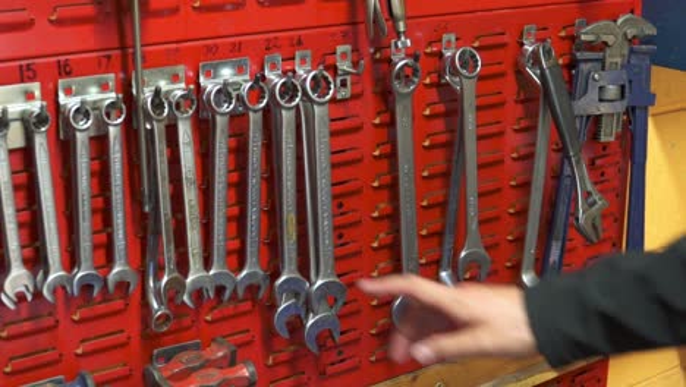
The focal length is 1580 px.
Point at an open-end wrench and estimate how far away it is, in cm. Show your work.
Pixel: (405, 166)
Opposite edges: (399, 324), (405, 57)
Size in the image = √((405 - 399)² + (324 - 57)²) = 267 px
Real size ≈ 30.0 cm
Depth = focal length × real size / size in the image = 1580 × 30.0 / 267 = 177.5 cm
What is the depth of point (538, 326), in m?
1.326
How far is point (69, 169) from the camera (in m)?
1.607
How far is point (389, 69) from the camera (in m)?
1.772
